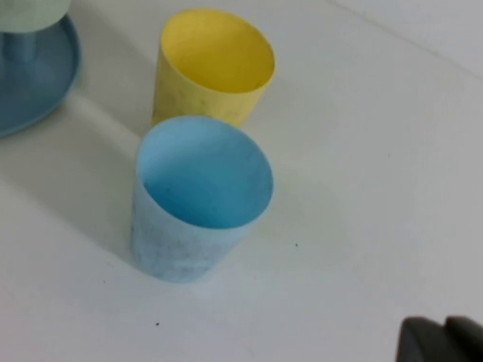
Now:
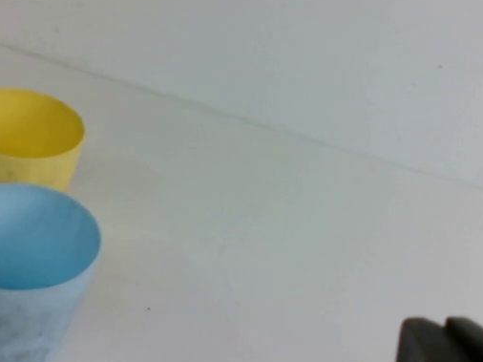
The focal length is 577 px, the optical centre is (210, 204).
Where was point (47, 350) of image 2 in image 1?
[208, 268]
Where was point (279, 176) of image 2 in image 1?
[458, 127]
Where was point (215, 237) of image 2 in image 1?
[375, 183]
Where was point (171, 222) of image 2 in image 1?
[335, 159]
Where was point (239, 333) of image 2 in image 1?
[377, 287]
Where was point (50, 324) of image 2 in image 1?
[216, 252]
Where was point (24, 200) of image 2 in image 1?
[212, 133]
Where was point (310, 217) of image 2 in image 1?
[480, 180]
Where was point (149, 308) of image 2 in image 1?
[298, 243]
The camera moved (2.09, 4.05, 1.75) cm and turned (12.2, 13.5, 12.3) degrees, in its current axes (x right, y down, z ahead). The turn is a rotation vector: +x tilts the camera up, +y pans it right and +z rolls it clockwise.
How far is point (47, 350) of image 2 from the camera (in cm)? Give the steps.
In image 1: (208, 268)
Lens distortion: small
With the camera's turn undone = (208, 268) rotated by (-12.2, -13.5, -12.3) degrees = (95, 415)
Parallax in y = 415 - 350 = 65 px
Pixels from centre = 415 - 204 = 211 px
Depth = (focal length · move down - pixels from centre · move ahead) / parallax = (577 · 4.05 - 211 · 1.75) / 65 = (2336.85 - 369.25) / 65 = 1967.6 / 65 = 30.3 cm
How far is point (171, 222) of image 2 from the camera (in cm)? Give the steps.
In image 1: (335, 159)
Lens distortion: small
With the camera's turn undone = (335, 159) rotated by (-12.2, -13.5, -12.3) degrees = (199, 271)
Parallax in y = 271 - 222 = 49 px
Pixels from centre = 271 - 204 = 67 px
Depth = (focal length · move down - pixels from centre · move ahead) / parallax = (577 · 4.05 - 67 · 1.75) / 49 = (2336.85 - 117.25) / 49 = 2219.6 / 49 = 45.3 cm
